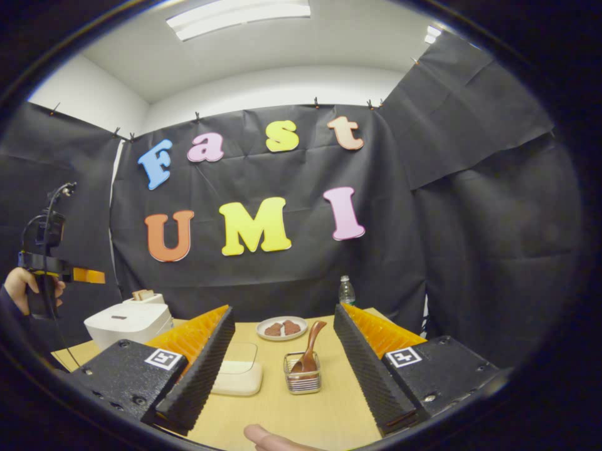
Depth check: which is nearer the camera, the bottle or the point at 306,212? Answer: The bottle.
Locate a round plate with one point. Answer: 281,327
Point to a wooden spoon. Answer: 310,355
How far off is the point at 208,88 from whoever took this picture? Say it as you would aloud. Answer: One hundred sixty centimetres.
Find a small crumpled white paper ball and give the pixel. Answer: Not in view.
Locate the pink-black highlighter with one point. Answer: Pink-black highlighter not visible.
How far is the point at 165,224 away from the point at 382,365? Say it as you would aloud. Answer: One hundred nineteen centimetres.
